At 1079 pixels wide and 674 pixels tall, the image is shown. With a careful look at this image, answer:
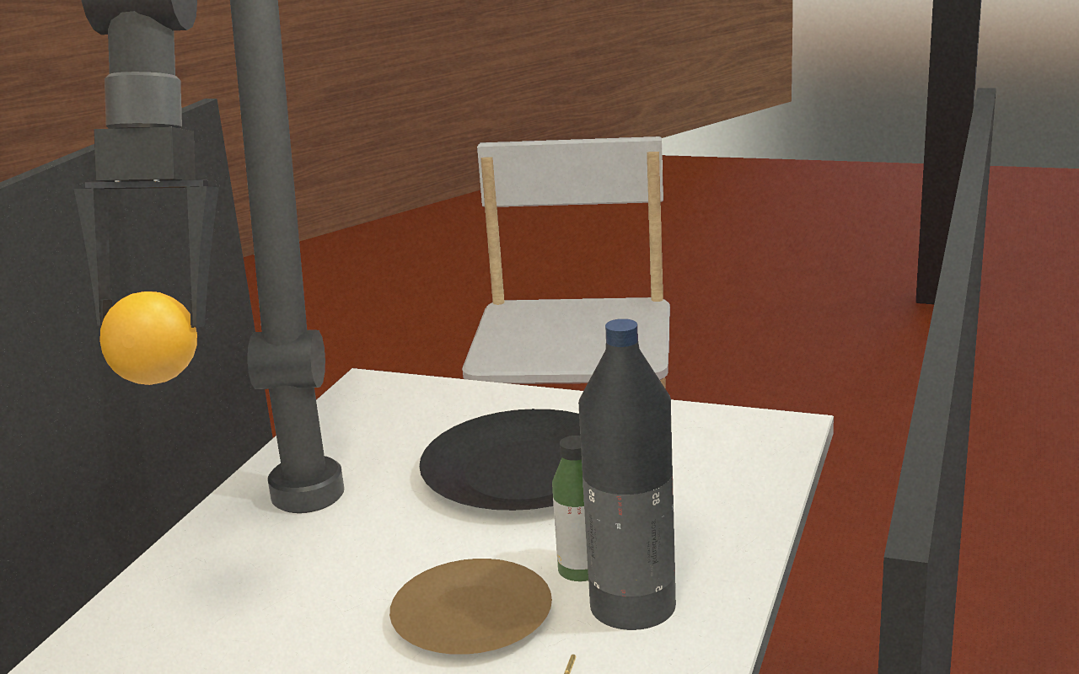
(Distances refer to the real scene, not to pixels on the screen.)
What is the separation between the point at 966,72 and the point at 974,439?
3.832 ft

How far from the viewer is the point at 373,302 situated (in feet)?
14.402

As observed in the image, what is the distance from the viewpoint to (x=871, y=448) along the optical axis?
10.597 feet

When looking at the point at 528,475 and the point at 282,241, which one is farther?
the point at 528,475

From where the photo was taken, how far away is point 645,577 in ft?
4.079

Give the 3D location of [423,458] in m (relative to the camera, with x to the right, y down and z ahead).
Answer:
(-0.143, 0.151, 1.577)

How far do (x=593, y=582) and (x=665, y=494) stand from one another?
12.6 centimetres

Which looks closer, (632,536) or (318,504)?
(632,536)

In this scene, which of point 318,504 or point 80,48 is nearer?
point 318,504

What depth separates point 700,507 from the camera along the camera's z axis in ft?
4.826

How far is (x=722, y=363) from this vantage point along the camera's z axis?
375.6 cm

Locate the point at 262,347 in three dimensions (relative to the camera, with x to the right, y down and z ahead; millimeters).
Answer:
(-316, 12, 1453)

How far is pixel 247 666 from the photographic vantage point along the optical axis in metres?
1.251

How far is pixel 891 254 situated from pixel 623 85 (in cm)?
187.0

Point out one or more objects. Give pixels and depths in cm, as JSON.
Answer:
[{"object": "plate", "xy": [470, 606], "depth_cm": 131.4}]

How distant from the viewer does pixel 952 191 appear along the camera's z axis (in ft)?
12.801

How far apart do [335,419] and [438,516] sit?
0.314 metres

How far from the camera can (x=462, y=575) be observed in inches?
53.37
